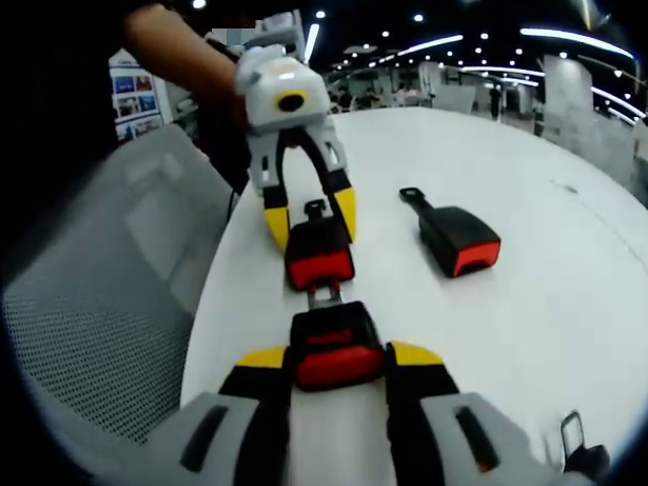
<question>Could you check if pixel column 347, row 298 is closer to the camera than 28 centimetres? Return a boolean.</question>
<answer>True</answer>
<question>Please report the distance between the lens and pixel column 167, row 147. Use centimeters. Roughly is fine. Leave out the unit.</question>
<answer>25</answer>
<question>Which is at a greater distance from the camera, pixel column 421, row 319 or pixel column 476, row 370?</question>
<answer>pixel column 421, row 319</answer>
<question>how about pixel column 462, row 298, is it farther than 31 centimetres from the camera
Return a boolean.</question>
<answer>False</answer>
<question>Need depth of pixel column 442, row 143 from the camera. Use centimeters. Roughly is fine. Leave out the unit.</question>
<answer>45</answer>
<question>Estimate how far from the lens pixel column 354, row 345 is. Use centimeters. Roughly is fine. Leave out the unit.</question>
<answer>10</answer>
